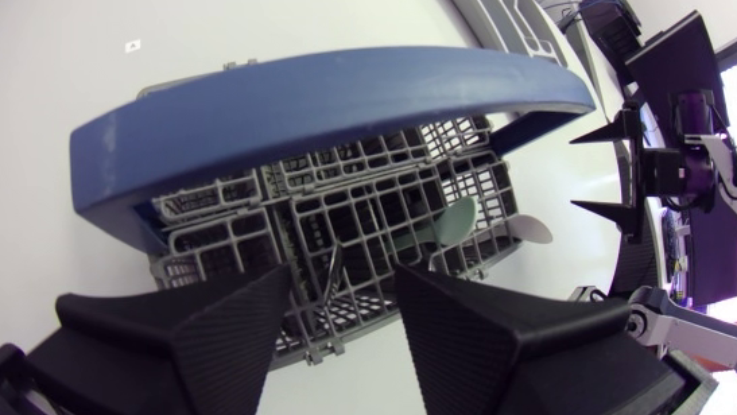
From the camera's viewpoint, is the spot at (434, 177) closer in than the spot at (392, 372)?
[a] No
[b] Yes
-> [b] Yes
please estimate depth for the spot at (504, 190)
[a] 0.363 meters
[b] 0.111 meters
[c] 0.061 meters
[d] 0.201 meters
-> [d] 0.201 meters
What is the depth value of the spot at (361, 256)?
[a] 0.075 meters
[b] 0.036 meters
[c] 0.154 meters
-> [c] 0.154 meters
